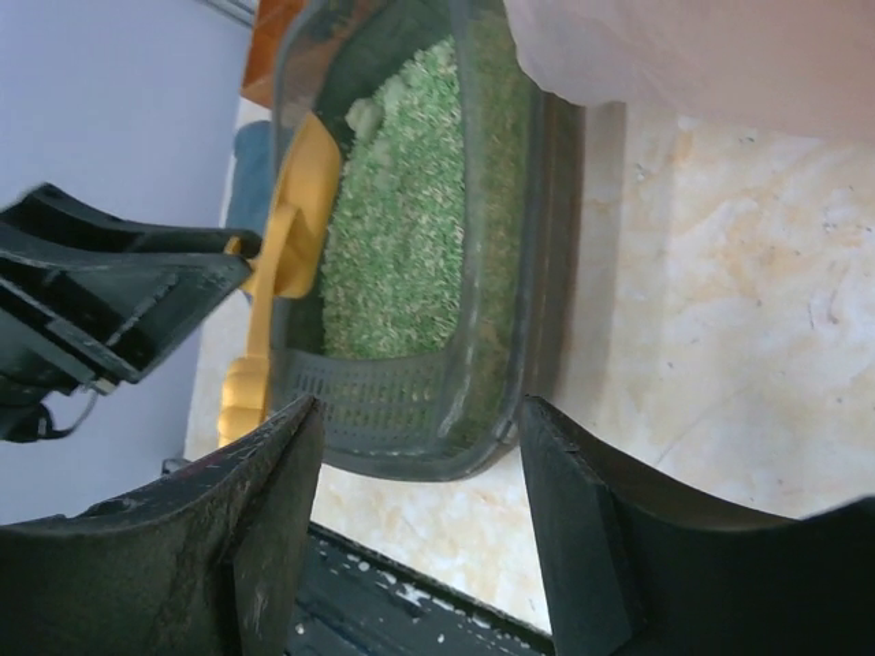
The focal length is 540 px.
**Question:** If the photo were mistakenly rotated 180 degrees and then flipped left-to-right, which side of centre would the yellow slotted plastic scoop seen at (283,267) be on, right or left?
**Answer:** Left

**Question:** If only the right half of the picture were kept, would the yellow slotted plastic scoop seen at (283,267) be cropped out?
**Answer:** Yes

